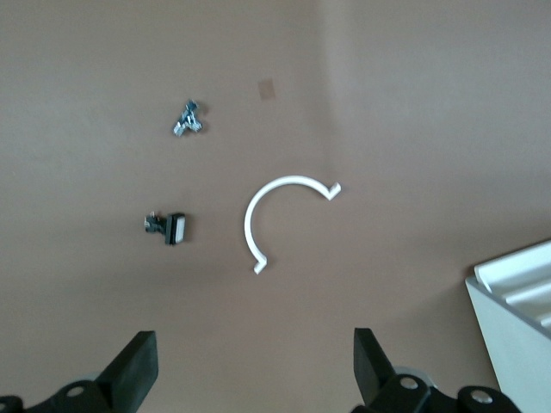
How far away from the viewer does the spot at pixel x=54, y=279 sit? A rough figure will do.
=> Roughly 59 centimeters.
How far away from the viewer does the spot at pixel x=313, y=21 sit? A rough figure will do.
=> Roughly 51 centimeters.
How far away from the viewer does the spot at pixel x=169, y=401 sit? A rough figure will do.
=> Roughly 62 centimeters.
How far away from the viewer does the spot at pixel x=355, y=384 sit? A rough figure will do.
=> Roughly 61 centimeters.
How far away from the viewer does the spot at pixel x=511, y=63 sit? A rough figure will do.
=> Roughly 52 centimeters.
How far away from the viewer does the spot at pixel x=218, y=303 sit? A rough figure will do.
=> Roughly 59 centimeters.
